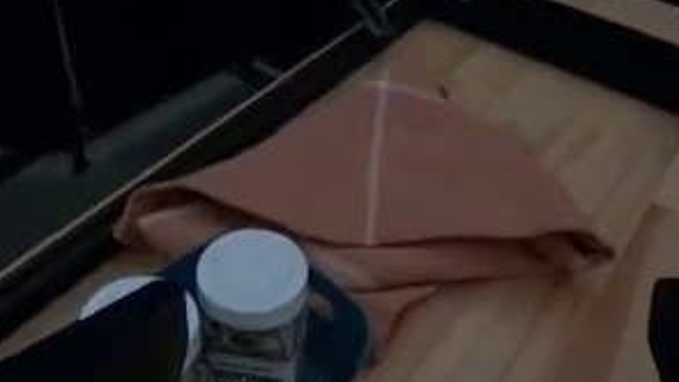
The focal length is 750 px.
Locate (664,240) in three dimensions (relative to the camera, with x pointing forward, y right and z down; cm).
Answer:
(48.9, 21.6, 3.3)

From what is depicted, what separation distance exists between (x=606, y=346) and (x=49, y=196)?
4.997 feet

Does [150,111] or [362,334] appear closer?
[362,334]

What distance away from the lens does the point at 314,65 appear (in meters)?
0.59

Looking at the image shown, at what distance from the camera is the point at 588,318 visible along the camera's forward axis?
1.431 ft

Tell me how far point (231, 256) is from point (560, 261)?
229mm

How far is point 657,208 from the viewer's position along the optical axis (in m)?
0.51

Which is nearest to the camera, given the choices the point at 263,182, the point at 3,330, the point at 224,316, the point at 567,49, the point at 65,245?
the point at 224,316

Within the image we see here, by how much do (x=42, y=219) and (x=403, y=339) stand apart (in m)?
1.41

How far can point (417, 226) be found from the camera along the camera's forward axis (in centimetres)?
45.0

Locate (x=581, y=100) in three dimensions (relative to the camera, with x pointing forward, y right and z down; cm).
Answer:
(60.9, 19.9, -7.5)

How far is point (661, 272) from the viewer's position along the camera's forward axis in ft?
1.53

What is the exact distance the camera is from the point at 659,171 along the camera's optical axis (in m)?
0.54

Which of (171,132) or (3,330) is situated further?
(171,132)

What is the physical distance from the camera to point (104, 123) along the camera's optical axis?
1811 millimetres

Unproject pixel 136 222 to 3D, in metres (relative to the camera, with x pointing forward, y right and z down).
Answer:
(0.436, -0.117, 0.018)

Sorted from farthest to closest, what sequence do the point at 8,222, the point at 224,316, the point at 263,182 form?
the point at 8,222
the point at 263,182
the point at 224,316

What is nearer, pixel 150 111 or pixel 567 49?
pixel 567 49

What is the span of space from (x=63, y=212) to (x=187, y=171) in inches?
50.44

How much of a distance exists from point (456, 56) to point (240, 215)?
290 mm

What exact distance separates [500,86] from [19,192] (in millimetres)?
1396

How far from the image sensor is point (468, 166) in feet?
1.59

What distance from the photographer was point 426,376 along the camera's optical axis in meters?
0.40
